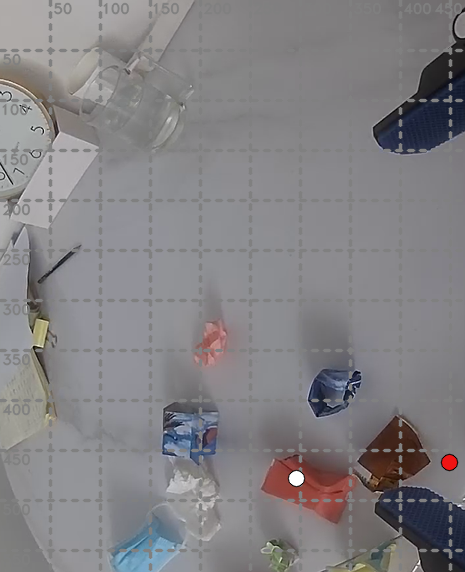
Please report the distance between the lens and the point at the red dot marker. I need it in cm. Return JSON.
{"answer_cm": 27.4}

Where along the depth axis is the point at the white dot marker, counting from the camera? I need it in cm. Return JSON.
{"answer_cm": 32.6}

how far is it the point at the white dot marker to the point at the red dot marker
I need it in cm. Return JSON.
{"answer_cm": 13.5}

